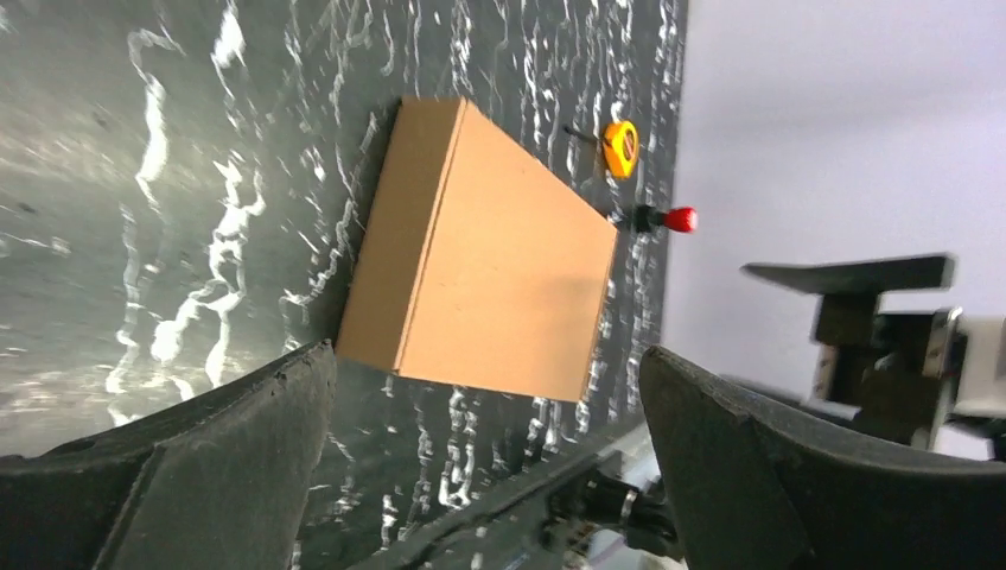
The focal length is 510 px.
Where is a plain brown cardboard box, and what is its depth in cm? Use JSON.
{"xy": [479, 279], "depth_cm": 36.3}
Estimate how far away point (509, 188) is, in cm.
37.9
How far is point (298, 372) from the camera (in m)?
0.121
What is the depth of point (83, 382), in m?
0.236
